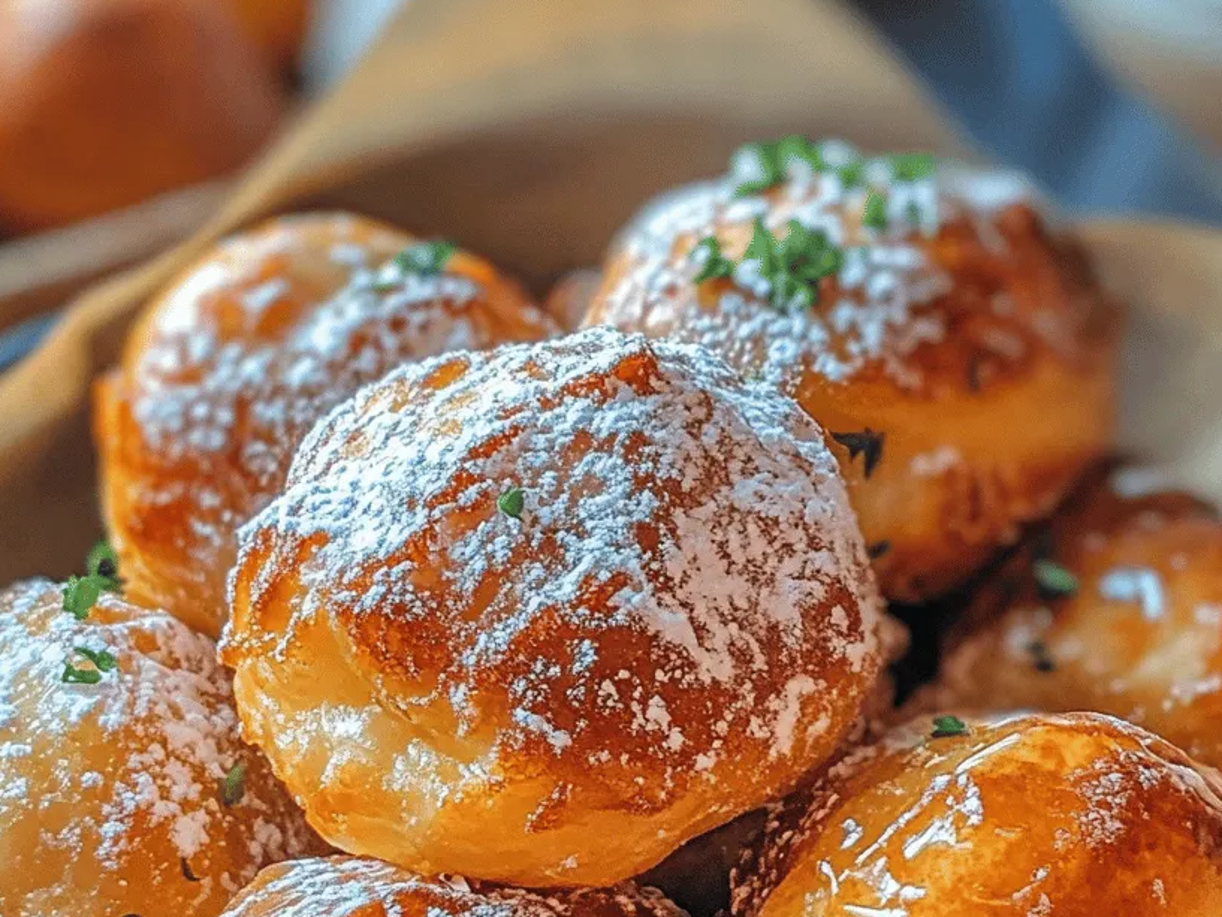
Query: which is nearer, the spot at (1019, 337) or the spot at (382, 464)
Result: the spot at (382, 464)
Query: So how far away from us is the spot at (1088, 687) in this picture?
Result: 26.3cm
Query: Distance of the fried dough ball near (554, 609) from camera < 10cm? Reply YES or NO.
Result: NO
Query: Find the depth of the spot at (600, 593).
Result: 22.0cm
